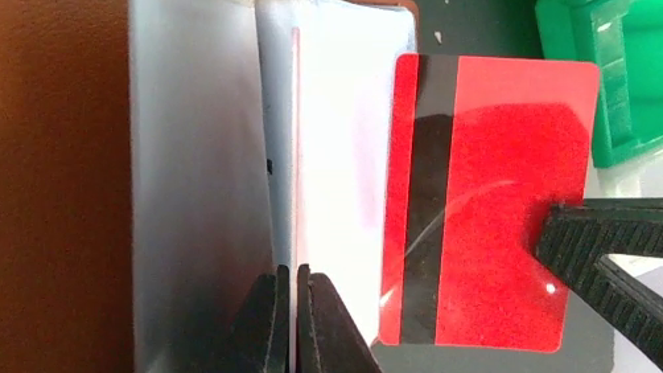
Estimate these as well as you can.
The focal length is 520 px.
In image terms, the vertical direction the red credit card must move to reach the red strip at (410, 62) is up.
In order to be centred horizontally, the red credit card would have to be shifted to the left.
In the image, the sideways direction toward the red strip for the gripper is right.
